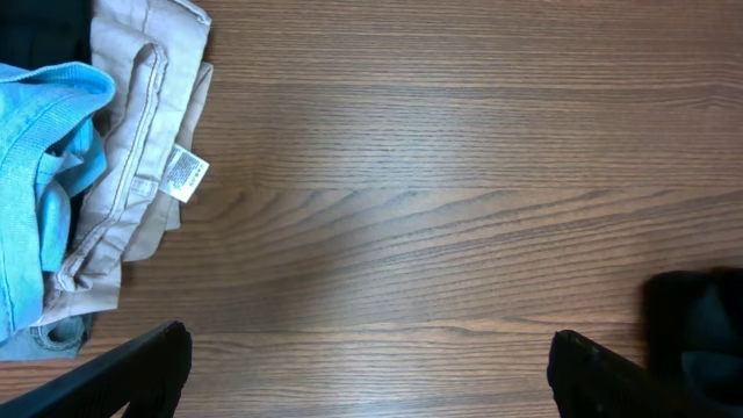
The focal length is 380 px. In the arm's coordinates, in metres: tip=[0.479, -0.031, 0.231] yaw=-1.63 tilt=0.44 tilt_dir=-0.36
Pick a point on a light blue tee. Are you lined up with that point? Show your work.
Light blue tee: pixel (52, 94)
Where the gripper would land: (334, 238)
Gap right in the image ≈ -0.144 m
Gap up in the image ≈ 0.087 m
Image right, in the arm's axes = (cos(yaw), sin(yaw)) = (cos(-1.63), sin(-1.63)) = (-0.059, -0.998)
Image up, in the arm's axes = (-sin(yaw), cos(yaw)) = (0.998, -0.059)
Move = gap right · image right + gap up · image up = -0.144 · (-0.059, -0.998) + 0.087 · (0.998, -0.059) = (0.095, 0.139) m
Target = tip + move = (0.479, -0.031) + (0.095, 0.139) = (0.574, 0.108) m
Distance to move = √(0.095² + 0.139²) = 0.168 m
Lined up (within 0.02 m)? 0.168 ≥ 0.02, so no
